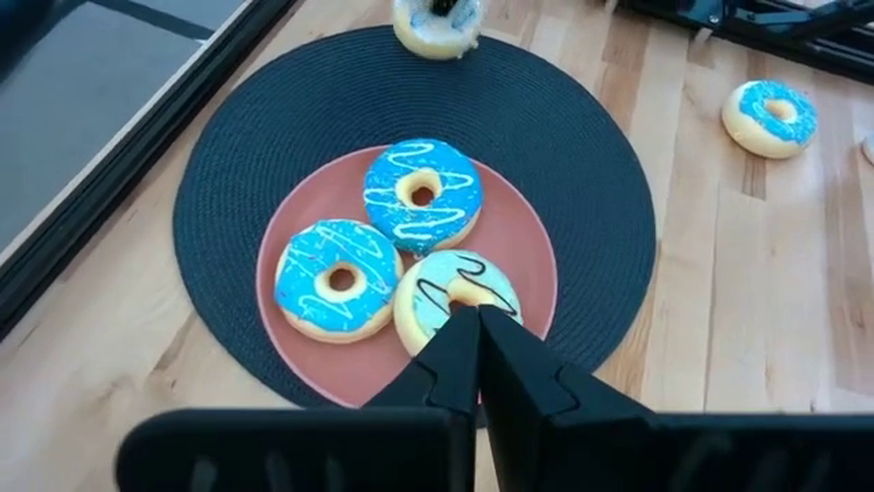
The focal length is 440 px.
1. Tell me if the blue-iced donut near [419, 164] is wider than 200 mm.
[A] Yes
[B] No
B
2. At what distance from the camera does the pink plate appear?
[A] 511 mm
[B] 268 mm
[C] 141 mm
B
3. distance camera the blue-iced donut near [419, 164]
[A] 203 mm
[B] 320 mm
B
4. Give the depth of the small blue sprinkled donut near [769, 114] relative to the camera.
[A] 405 mm
[B] 216 mm
A
5. need distance the small blue sprinkled donut near [769, 114] to the blue-iced donut near [419, 164]
[A] 337 mm
[B] 205 mm
[C] 124 mm
[D] 555 mm
A
